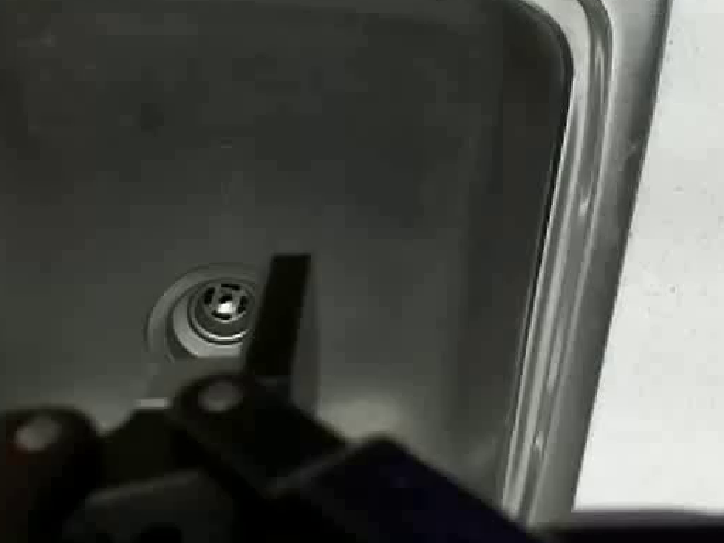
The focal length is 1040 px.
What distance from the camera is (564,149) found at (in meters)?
0.590

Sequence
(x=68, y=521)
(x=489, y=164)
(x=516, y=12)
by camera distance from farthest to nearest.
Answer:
(x=489, y=164) > (x=516, y=12) > (x=68, y=521)

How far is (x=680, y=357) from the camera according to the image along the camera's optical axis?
669mm

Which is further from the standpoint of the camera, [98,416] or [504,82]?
[98,416]

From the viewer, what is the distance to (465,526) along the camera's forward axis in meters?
0.090

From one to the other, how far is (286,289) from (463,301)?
609mm

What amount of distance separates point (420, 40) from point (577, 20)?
0.138 m

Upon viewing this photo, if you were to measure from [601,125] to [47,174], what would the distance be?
352 mm

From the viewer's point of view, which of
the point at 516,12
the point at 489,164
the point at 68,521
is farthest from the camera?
the point at 489,164

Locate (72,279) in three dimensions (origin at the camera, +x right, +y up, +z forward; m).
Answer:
(-0.195, -0.004, 0.710)

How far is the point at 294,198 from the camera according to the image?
706 millimetres

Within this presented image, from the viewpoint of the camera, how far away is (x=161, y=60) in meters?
0.648

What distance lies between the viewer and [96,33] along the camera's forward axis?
24.97 inches

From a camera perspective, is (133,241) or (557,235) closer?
(557,235)

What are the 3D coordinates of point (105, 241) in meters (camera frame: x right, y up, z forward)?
(-0.172, 0.021, 0.702)

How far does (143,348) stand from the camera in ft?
2.442

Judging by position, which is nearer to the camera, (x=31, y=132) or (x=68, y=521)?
(x=68, y=521)

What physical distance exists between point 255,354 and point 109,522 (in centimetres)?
2.6

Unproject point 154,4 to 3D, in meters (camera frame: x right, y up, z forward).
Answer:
(-0.127, 0.164, 0.630)

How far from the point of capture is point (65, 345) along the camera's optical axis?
2.402 ft

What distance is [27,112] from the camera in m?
0.651

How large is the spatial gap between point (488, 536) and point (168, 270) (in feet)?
2.123

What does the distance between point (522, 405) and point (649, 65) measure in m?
0.237
